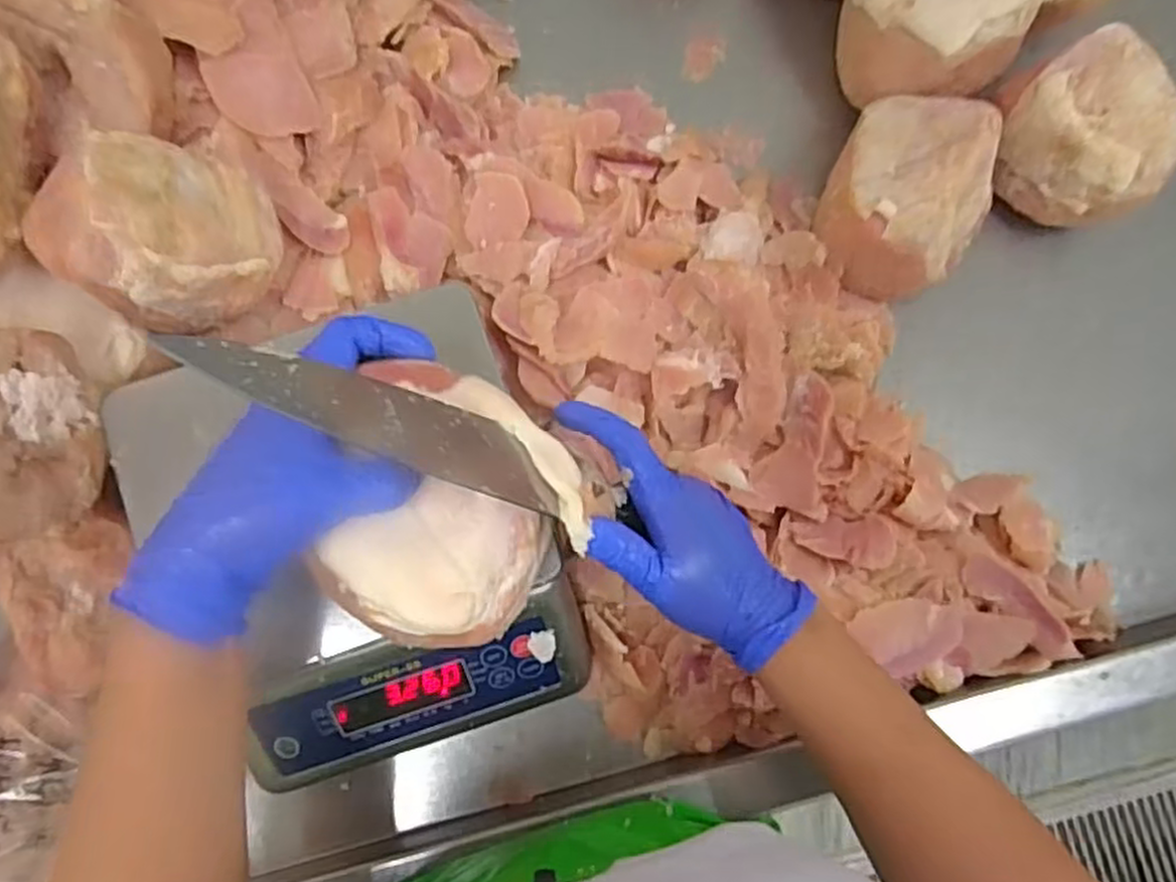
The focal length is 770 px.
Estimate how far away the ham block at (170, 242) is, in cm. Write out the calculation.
Edges: (53, 165), (270, 293)
Actual size ≈ 15.4 cm
Apparent size = √((270 − 53)² + (293 − 165)²) = 252 px
Depth = focal length × actual size / apparent size = 770 × 15.4 / 252 = 47.1 cm
